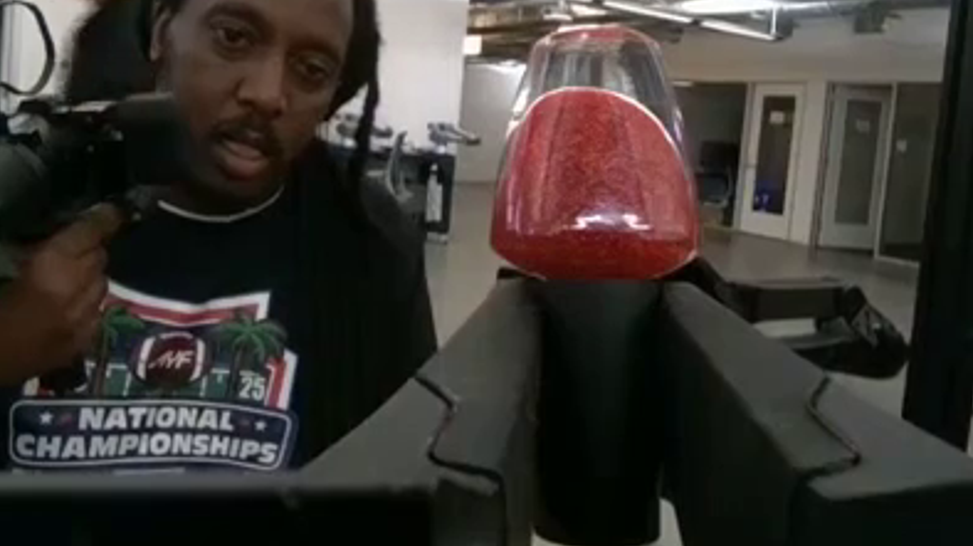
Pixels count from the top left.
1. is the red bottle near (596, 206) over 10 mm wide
Yes.
